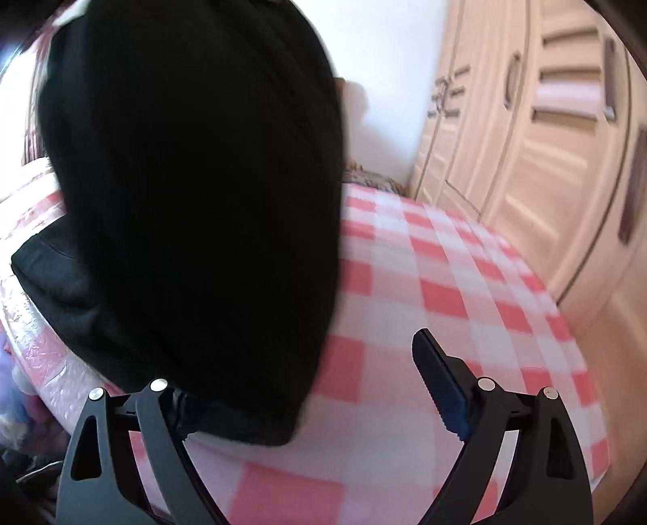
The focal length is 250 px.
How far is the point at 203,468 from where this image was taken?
0.10 metres

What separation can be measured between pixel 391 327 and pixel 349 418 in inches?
3.92

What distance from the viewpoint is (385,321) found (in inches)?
8.95

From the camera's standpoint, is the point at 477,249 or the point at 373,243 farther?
the point at 477,249

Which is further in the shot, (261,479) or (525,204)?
(525,204)

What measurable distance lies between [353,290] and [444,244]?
0.23 m

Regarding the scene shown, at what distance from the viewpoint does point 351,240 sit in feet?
1.10

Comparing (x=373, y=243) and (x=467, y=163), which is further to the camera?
(x=467, y=163)

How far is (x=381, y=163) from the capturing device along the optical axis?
1.67m

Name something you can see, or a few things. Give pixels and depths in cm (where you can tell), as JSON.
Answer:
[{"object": "checked cloth", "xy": [445, 283], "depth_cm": 29.9}, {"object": "pants", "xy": [194, 170]}]

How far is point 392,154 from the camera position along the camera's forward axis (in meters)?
1.61

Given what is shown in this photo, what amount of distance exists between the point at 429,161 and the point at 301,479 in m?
1.62

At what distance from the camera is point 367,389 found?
16.6 cm

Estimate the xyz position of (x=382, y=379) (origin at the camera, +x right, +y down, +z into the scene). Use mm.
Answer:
(46, 84, 175)

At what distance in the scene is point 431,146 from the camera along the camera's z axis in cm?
133.2

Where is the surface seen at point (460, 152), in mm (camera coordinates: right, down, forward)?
(617, -528, 903)

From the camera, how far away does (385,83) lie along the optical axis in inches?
52.65

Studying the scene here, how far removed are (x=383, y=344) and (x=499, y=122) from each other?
870 millimetres
